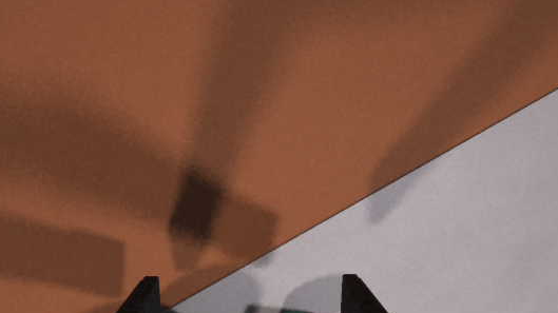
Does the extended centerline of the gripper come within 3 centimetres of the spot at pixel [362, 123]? no
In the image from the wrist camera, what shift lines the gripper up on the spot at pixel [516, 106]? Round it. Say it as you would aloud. right: eleven centimetres, then up: seven centimetres
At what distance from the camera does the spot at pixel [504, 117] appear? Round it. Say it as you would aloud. sixteen centimetres
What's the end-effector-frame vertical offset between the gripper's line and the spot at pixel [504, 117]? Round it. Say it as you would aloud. up: six centimetres
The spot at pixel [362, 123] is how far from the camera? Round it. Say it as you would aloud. fourteen centimetres
